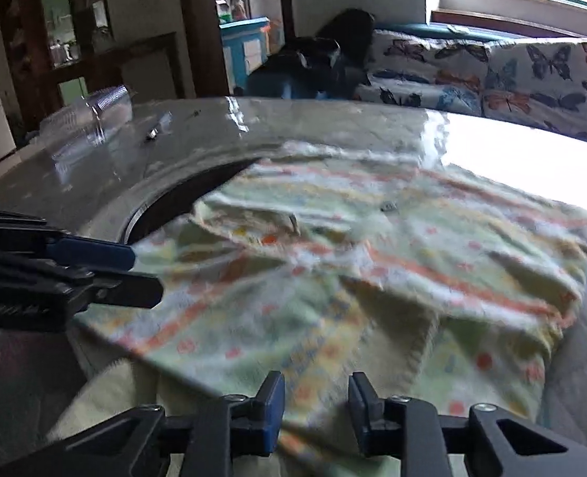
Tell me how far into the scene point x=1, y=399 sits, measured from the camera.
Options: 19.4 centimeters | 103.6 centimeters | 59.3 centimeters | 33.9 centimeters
19.4 centimeters
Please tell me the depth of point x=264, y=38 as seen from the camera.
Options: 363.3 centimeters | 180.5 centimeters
363.3 centimeters
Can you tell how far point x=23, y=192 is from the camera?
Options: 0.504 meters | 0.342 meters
0.504 meters
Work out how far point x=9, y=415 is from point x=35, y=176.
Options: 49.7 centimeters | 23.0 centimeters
49.7 centimeters
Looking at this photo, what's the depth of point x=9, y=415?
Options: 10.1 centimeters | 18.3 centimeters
18.3 centimeters
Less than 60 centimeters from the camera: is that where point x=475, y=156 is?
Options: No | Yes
Yes
